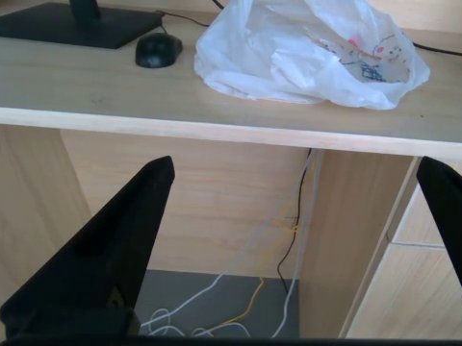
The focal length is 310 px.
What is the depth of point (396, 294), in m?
0.450
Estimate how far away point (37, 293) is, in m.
0.067
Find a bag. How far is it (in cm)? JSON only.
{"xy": [308, 51], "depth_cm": 27.9}
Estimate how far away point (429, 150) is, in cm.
29.6
